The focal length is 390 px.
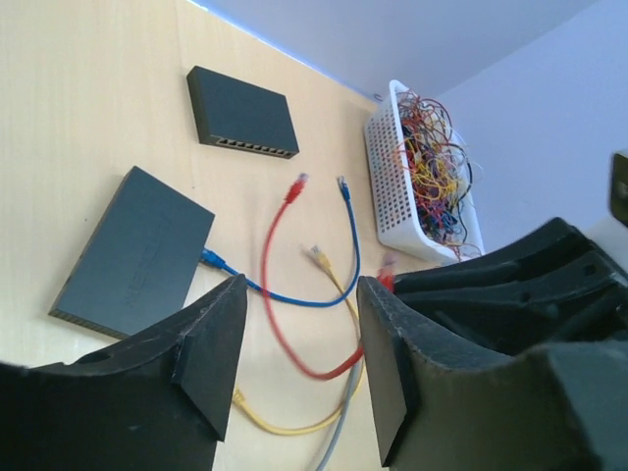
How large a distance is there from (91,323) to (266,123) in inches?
13.82

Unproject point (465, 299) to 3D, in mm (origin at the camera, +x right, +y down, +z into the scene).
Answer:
(82, 32, 212)

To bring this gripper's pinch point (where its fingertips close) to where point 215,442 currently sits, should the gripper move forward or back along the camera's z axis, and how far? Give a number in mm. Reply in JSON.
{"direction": "back", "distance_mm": 47}

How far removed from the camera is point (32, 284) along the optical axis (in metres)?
0.312

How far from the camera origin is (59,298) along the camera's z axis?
0.302m

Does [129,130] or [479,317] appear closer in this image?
[479,317]

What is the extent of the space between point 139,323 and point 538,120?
0.809 meters

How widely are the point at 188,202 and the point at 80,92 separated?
0.509ft

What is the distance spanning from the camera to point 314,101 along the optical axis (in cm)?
70.4

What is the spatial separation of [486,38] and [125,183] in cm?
73.5

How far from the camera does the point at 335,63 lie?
75.4 cm

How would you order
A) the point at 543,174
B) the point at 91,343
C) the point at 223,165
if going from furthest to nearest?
1. the point at 543,174
2. the point at 223,165
3. the point at 91,343

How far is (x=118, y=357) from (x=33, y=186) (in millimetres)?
343

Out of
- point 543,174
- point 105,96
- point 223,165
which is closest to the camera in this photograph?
point 105,96

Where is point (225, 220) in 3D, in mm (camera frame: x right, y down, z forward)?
(-113, -25, 472)

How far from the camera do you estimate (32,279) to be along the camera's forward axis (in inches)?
12.32

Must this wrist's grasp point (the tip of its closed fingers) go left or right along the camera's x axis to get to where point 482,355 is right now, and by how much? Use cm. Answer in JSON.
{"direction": "right", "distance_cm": 3.7}

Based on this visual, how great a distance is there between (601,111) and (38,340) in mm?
902

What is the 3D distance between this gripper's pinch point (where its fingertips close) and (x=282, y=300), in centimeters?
35.4

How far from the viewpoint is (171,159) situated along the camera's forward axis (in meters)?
0.445

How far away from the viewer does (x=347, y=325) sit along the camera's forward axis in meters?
0.574

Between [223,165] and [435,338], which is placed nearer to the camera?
[435,338]

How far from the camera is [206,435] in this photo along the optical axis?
94 millimetres

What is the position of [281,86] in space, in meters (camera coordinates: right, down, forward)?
(-0.060, -0.259, 0.643)

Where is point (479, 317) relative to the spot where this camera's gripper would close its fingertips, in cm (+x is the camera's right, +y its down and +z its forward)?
(9.7, 2.7, 6.4)

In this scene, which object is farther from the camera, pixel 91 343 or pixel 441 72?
pixel 441 72

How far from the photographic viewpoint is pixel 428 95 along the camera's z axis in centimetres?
92.0
